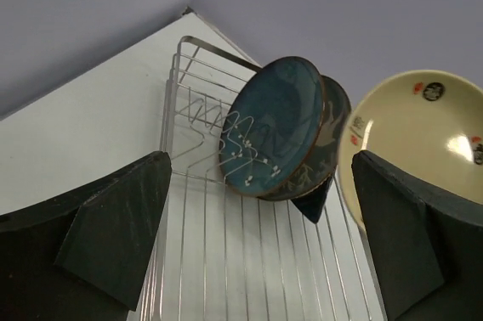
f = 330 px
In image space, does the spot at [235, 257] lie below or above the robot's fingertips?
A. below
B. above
A. below
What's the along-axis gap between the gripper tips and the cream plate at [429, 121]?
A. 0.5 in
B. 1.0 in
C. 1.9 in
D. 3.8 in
D. 3.8 in
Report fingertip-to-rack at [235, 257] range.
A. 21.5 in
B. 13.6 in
B. 13.6 in
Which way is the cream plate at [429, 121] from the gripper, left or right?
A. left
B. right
B. right
